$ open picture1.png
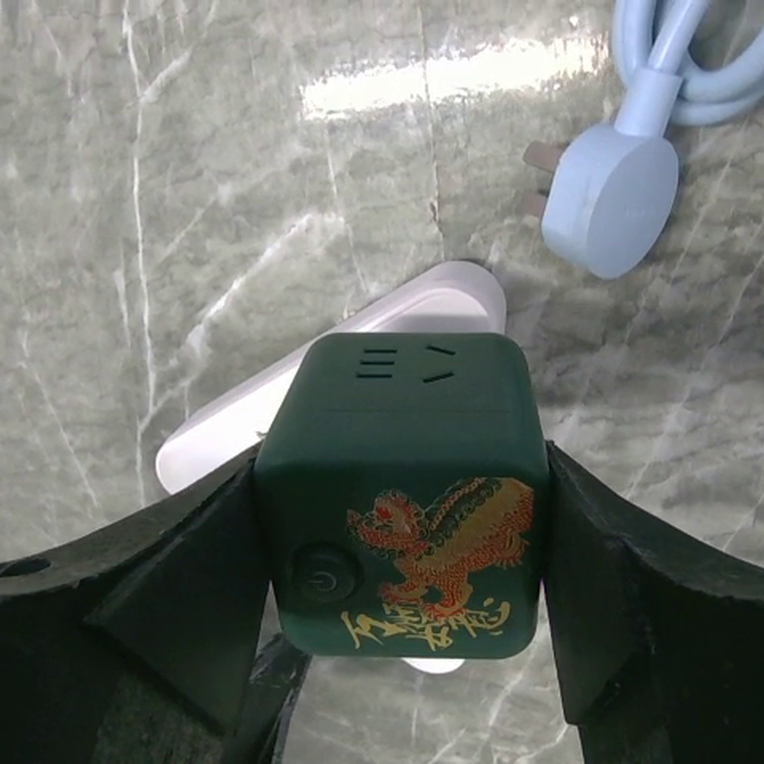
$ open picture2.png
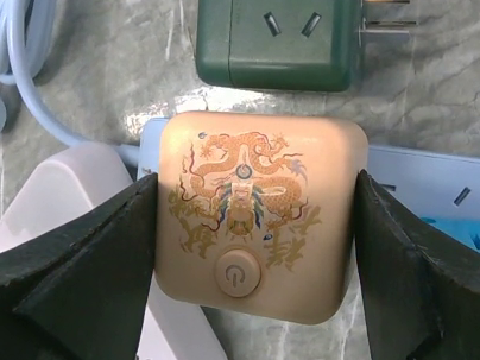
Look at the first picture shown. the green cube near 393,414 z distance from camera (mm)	124
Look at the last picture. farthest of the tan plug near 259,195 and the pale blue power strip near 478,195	pale blue power strip
